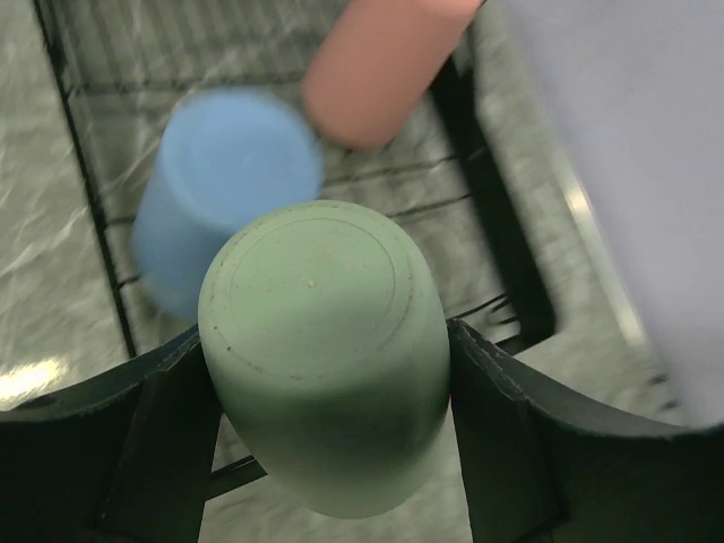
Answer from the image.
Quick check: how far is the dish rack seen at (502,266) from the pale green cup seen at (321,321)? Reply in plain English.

From the dish rack seen at (502,266) to the pale green cup seen at (321,321) it is 29.3 centimetres.

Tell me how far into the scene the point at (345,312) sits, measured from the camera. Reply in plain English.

The depth at the point at (345,312) is 10.0 centimetres.

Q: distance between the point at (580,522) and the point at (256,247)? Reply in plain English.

The distance separating the point at (580,522) and the point at (256,247) is roughly 8.5 centimetres.

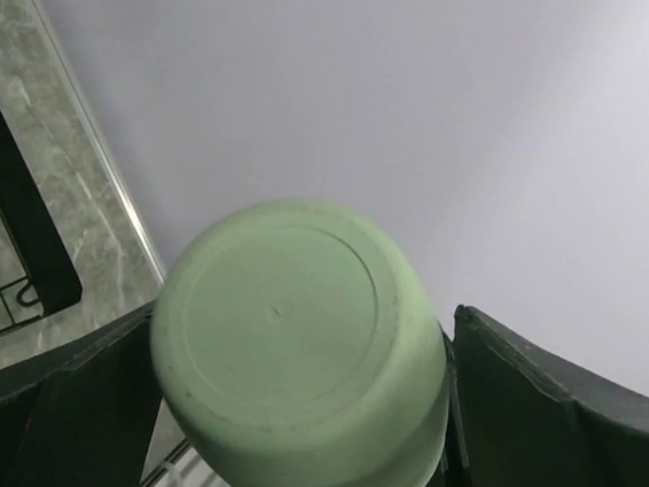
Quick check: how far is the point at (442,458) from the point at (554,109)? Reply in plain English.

From the point at (442,458) to the point at (554,109) it is 41.4 centimetres.

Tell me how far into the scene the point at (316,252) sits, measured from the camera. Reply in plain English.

The depth at the point at (316,252) is 10.6 centimetres.

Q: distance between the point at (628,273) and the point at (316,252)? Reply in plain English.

The distance separating the point at (628,273) and the point at (316,252) is roughly 52.3 centimetres.

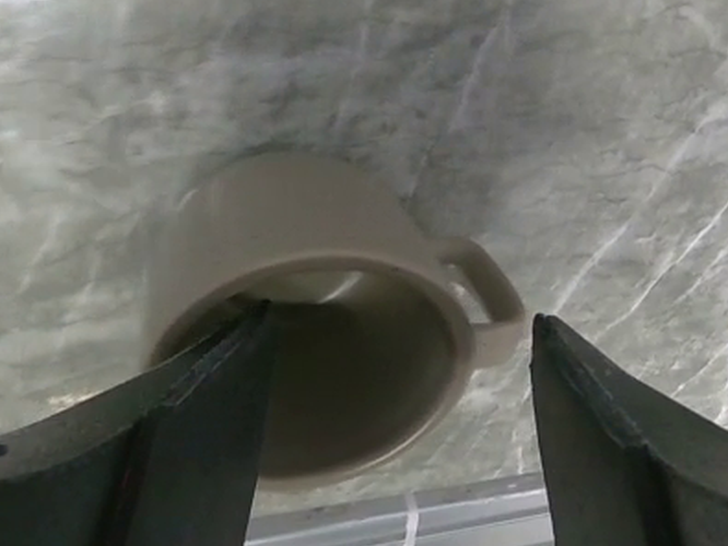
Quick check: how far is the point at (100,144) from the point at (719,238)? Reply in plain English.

From the point at (100,144) to the point at (719,238) it is 18.3 centimetres.

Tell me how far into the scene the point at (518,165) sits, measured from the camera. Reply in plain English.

The depth at the point at (518,165) is 18.8 centimetres.

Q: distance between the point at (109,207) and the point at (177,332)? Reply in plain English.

The distance separating the point at (109,207) and the point at (177,332) is roughly 5.4 centimetres.

